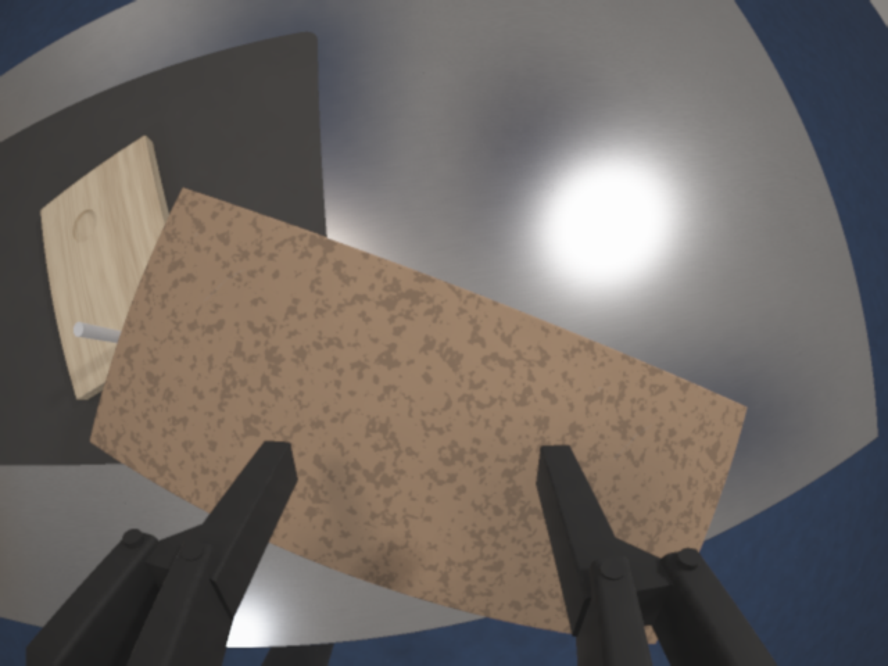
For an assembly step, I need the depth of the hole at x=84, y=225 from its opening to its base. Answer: 0.2 inches
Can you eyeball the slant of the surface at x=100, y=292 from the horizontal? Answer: 0°
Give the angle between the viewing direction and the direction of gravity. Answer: 8°
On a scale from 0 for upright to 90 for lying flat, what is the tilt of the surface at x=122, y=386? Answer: 90°
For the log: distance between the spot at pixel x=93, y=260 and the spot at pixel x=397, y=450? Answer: 12.7 inches
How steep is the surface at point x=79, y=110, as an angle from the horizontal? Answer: 1°
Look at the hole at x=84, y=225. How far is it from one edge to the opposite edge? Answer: 1.2 inches
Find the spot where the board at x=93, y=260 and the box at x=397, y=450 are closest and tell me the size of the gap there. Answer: 1.9 inches
